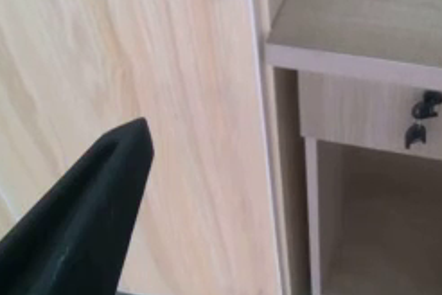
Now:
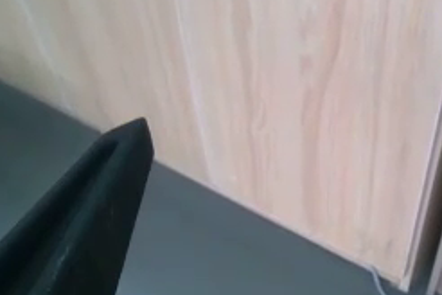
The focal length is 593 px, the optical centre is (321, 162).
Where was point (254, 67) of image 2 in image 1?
[57, 151]
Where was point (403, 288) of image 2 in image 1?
out of view
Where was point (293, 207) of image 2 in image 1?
[150, 280]
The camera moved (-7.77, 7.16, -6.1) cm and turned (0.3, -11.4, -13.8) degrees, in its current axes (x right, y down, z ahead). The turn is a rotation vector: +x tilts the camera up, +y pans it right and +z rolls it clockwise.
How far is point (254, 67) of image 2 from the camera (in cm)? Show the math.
Same point in image 1: (57, 151)
Lens distortion: small
Corrected for the turn = (57, 151) rotated by (-0.3, 11.4, 13.8) degrees = (196, 110)
Parallax in x = 196 - 254 = -58 px
Pixels from centre = 196 - 321 = -125 px
Depth = (focal length × move right - pixels from centre × move ahead) / parallax = (593 × (-7.77) - (-125) × (-6.1)) / (-58) = (-4607.61 - 762.5) / (-58) = -5370.11 / (-58) = 92.6 cm
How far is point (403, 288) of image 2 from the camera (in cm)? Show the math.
Same point in image 1: out of view, so can't triangulate
Estimated depth ≈ 113.7 cm
